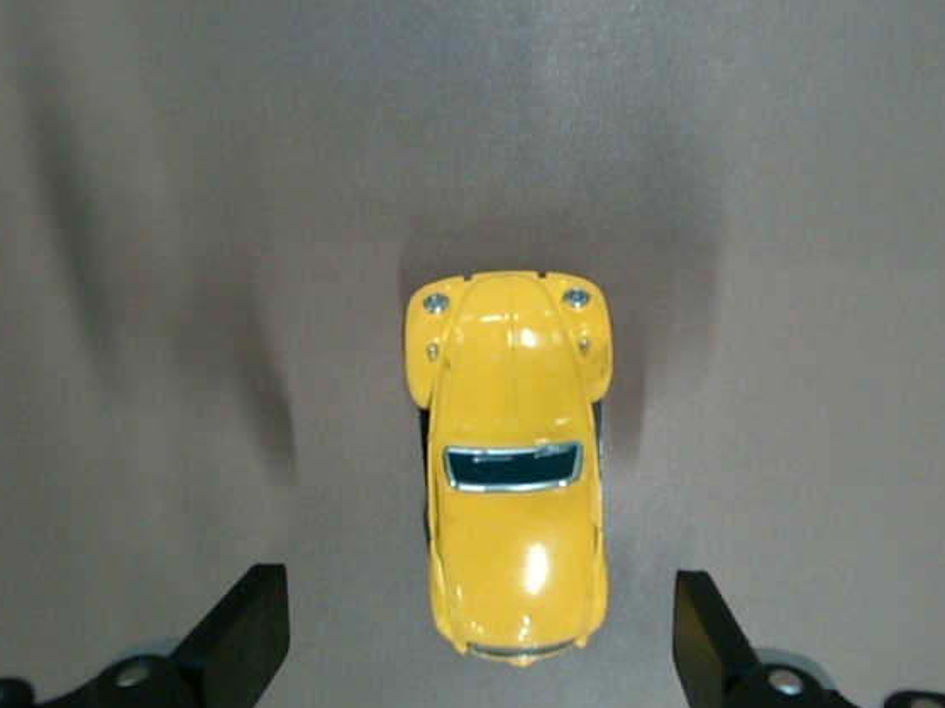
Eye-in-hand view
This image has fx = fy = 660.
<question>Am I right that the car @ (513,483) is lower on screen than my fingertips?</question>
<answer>No.</answer>
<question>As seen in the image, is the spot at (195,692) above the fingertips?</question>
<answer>No.</answer>
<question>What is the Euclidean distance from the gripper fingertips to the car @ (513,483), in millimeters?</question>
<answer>Roughly 44 millimeters.</answer>
